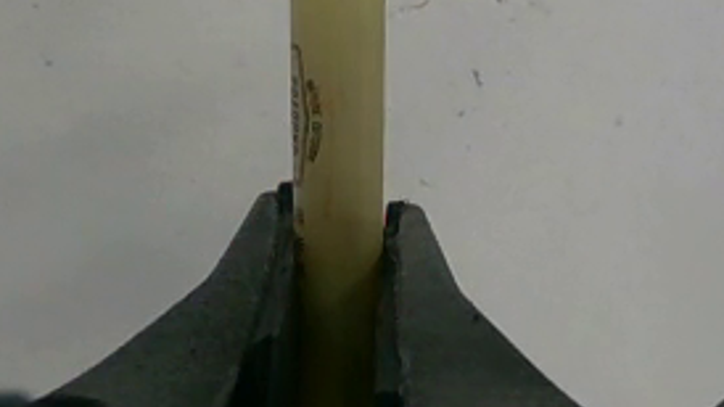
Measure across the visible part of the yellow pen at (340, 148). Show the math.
True size ≈ 1.1 cm
Edge pixels: (294, 148), (384, 148)
Size in pixels = 384 − 294 = 90 px
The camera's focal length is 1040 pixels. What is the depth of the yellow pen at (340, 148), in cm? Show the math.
Distance from the camera = focal length × true size / size in pixels = 1040 × 1.1 / 90 = 12.7 cm
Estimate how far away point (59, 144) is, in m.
0.313
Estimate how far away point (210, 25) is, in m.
0.341
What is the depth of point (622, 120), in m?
0.437
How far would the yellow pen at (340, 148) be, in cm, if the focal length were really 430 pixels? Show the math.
Distance from the camera = focal length × true size / size in pixels = 430 × 1.1 / 90 = 5.3 cm
